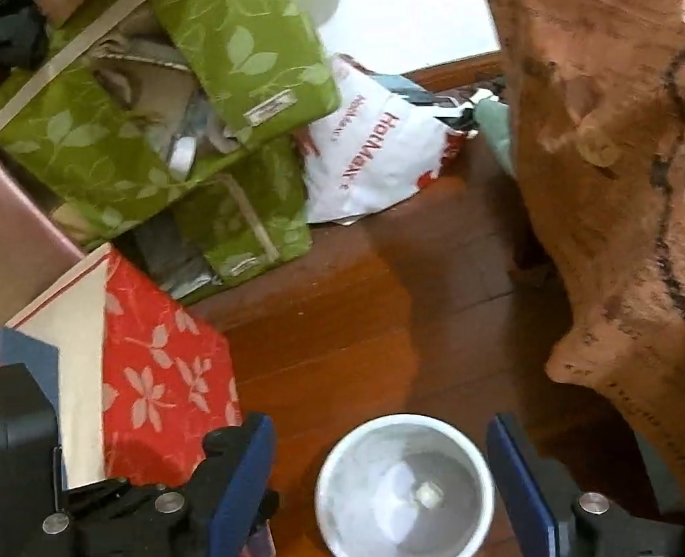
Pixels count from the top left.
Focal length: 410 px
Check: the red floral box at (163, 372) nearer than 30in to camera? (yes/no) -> Yes
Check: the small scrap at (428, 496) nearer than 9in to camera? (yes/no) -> No
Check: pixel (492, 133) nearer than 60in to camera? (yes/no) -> Yes
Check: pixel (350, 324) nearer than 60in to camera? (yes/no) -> Yes
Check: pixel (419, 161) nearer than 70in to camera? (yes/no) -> Yes
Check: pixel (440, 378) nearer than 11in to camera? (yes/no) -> No
